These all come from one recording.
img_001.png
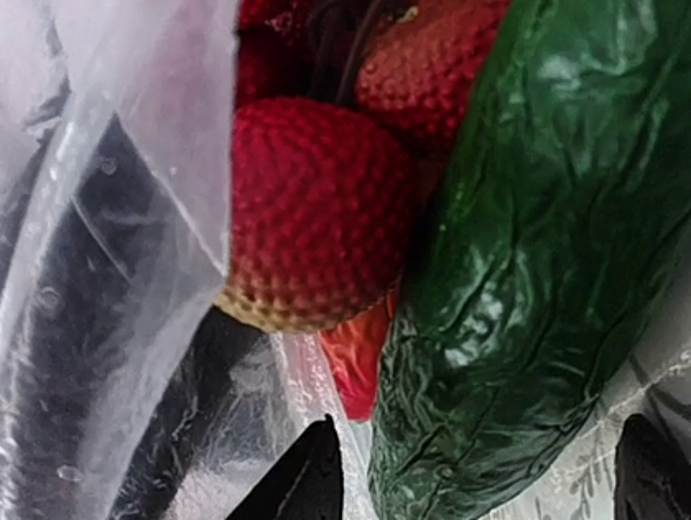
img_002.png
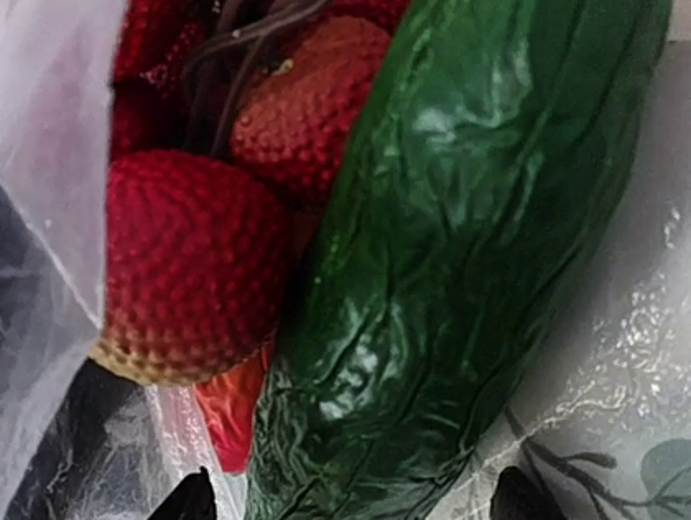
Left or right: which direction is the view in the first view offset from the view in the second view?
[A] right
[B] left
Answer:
B
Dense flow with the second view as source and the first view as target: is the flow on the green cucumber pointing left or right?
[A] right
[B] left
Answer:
A
